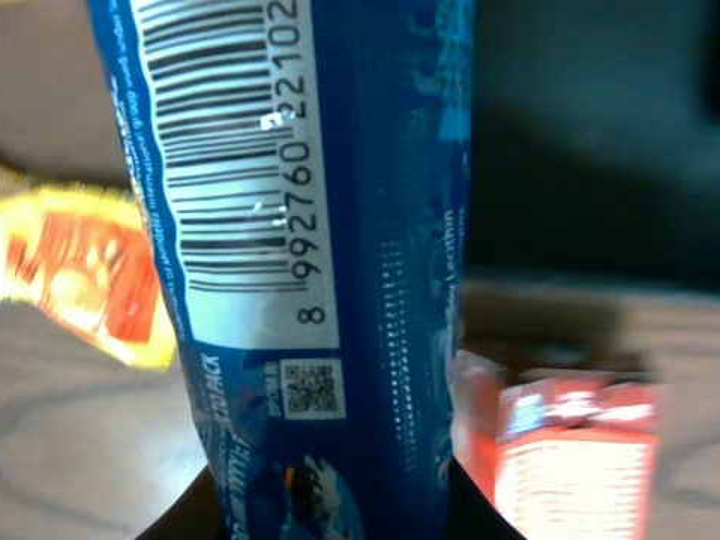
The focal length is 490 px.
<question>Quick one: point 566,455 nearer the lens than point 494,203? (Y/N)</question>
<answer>Y</answer>
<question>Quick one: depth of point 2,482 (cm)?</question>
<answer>20.8 cm</answer>
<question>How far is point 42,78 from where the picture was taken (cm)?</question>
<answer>18.7 cm</answer>
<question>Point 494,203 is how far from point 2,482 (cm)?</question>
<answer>24.9 cm</answer>
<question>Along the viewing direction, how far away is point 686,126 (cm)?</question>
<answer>20.2 cm</answer>
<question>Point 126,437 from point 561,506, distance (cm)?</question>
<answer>17.7 cm</answer>
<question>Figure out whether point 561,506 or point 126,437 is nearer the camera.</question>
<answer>point 561,506</answer>
